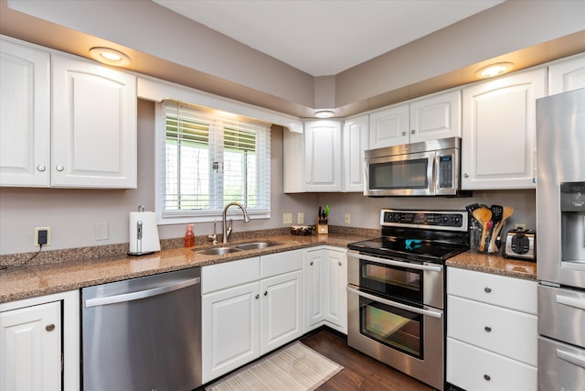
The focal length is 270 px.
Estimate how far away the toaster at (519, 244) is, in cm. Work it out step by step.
Edge pixels: (519, 228), (519, 259)
Real size across the line of sight ≈ 20.1 cm
Size in the image = 259 - 228 = 31 px
Distance = focal length * real size / size in the image = 270 * 20.1 / 31 = 175.1 cm
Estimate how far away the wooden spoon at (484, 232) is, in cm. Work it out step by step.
Edge pixels: (480, 205), (487, 251)
Real size across the line of sight ≈ 35.2 cm
Size in the image = sqrt((487 - 480)^2 + (251 - 205)^2) = 47 px
Distance = focal length * real size / size in the image = 270 * 35.2 / 47 = 202.2 cm
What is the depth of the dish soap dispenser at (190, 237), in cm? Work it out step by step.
Edge pixels: (189, 224), (189, 247)
Real size across the line of sight ≈ 19.8 cm
Size in the image = 247 - 224 = 23 px
Distance = focal length * real size / size in the image = 270 * 19.8 / 23 = 232.4 cm
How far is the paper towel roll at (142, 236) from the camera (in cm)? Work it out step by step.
Edge pixels: (144, 211), (144, 254)
Real size across the line of sight ≈ 30.6 cm
Size in the image = 254 - 211 = 43 px
Distance = focal length * real size / size in the image = 270 * 30.6 / 43 = 192.1 cm
